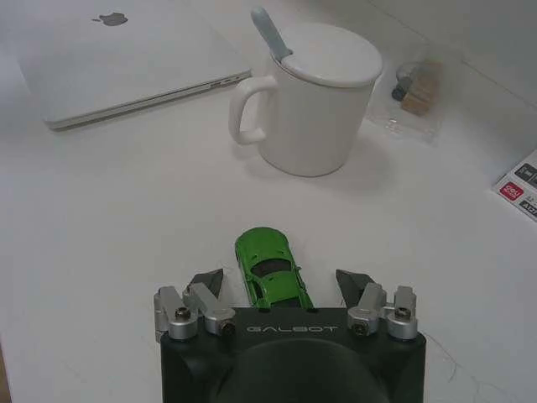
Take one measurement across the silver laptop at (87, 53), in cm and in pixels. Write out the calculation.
Real size ≈ 21.1 cm
Edges: (22, 71), (206, 23)
Size in the image = √((206 − 22)² + (71 − 23)²) = 190 px
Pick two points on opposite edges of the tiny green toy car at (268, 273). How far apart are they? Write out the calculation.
Real size ≈ 3.4 cm
Edges: (246, 282), (294, 263)
Size in the image = √((294 − 246)² + (282 − 263)²) = 52 px
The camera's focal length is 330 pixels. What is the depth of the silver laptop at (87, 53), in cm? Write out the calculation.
Depth = focal length × real size ÷ size in the image = 330 × 21.1 ÷ 190 = 36.6 cm
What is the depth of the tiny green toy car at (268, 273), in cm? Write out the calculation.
Depth = focal length × real size ÷ size in the image = 330 × 3.4 ÷ 52 = 21.6 cm
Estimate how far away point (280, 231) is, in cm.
25.6
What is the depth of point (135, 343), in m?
0.196
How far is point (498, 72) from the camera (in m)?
0.430
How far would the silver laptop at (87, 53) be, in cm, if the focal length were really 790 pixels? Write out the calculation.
Depth = focal length × real size ÷ size in the image = 790 × 21.1 ÷ 190 = 87.7 cm
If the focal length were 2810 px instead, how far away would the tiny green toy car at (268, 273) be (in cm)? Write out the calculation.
Depth = focal length × real size ÷ size in the image = 2810 × 3.4 ÷ 52 = 183.7 cm
